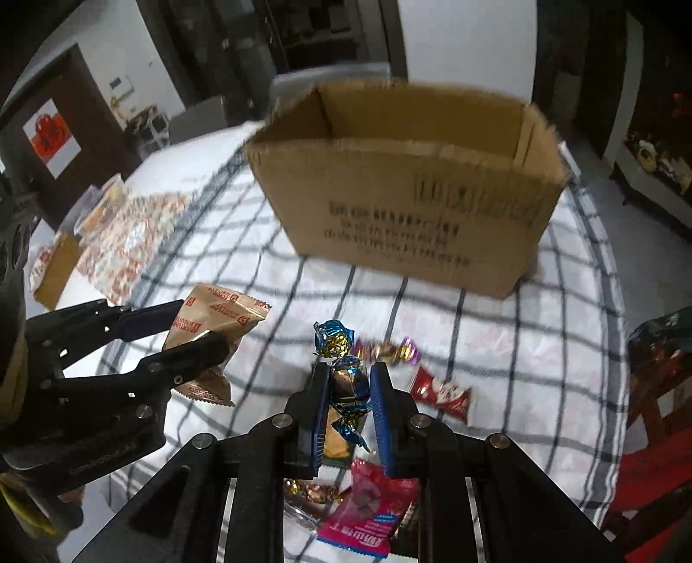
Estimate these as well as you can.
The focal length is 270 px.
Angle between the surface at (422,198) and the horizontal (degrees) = 88°
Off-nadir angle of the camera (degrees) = 35°
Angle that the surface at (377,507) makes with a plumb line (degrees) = 82°
